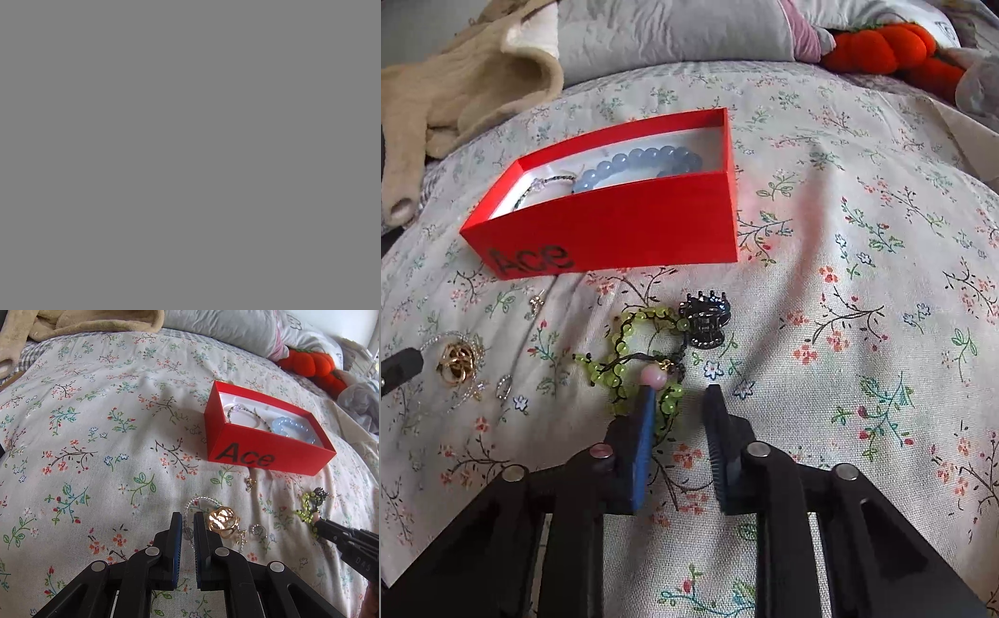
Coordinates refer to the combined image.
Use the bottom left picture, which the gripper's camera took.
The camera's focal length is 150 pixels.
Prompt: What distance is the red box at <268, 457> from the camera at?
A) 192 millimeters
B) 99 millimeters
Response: A

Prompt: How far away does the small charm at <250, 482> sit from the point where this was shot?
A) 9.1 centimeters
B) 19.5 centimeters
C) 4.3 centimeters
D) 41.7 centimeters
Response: B

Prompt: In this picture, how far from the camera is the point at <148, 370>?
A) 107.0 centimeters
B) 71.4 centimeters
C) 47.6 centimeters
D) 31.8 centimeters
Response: D

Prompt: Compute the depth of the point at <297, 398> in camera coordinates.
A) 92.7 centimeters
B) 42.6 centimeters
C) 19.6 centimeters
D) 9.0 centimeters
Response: B

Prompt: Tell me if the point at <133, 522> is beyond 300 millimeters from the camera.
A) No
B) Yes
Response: A

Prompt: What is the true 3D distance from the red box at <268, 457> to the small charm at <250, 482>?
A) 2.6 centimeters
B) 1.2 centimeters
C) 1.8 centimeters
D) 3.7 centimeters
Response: D

